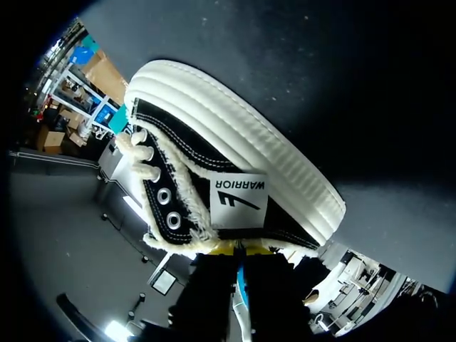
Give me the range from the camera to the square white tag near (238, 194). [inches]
The square white tag near (238, 194) sits about 3.6 in away.
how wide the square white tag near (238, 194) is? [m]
Best guess: 0.036 m.
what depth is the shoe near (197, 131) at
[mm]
87 mm from the camera.
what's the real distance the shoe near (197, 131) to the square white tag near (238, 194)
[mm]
~47 mm
